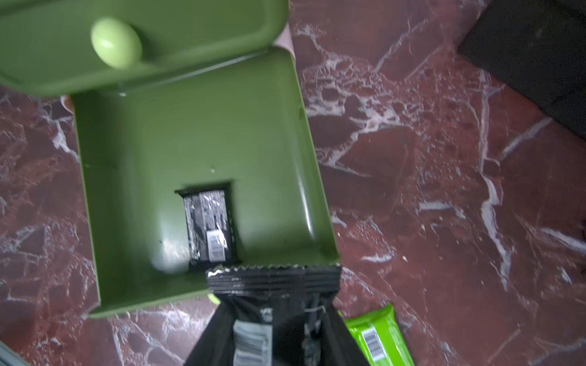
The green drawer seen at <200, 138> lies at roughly 9.0 inches from the camera.
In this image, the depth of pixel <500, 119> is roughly 11.8 inches.
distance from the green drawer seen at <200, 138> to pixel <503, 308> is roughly 13.9 inches
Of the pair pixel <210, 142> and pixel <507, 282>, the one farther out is pixel <507, 282>.
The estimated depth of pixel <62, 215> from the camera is 11.9 inches.
